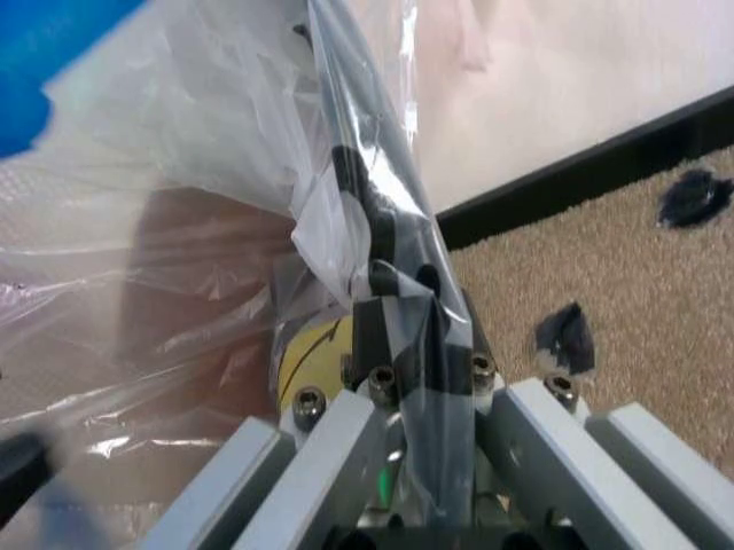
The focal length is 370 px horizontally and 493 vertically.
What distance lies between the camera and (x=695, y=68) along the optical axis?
0.33 m

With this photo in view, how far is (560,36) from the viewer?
0.33 meters

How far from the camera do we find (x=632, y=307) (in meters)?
0.34

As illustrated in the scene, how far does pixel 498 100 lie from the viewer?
369 millimetres

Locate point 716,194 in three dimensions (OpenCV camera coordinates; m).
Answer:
(0.324, -0.058, 0.339)

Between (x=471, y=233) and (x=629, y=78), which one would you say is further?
(x=471, y=233)

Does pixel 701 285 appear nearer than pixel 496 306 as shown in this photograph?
Yes

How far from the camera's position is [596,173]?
38.9 cm

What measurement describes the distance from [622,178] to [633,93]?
0.07 m

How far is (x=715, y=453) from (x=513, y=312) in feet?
0.58

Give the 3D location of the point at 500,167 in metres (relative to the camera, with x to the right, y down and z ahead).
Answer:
(0.151, -0.091, 0.411)

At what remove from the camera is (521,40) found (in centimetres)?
33.6

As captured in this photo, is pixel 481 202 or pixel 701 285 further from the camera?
pixel 481 202

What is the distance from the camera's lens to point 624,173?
1.259 ft

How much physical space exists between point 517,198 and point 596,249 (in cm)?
9.0

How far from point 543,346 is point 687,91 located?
0.717 feet

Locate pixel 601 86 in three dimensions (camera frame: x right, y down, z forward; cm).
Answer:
(22.4, -13.6, 34.8)

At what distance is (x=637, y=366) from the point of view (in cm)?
31.0

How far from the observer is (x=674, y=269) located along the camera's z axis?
0.33 m

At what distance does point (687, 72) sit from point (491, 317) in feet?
0.79

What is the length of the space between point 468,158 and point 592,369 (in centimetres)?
20.0
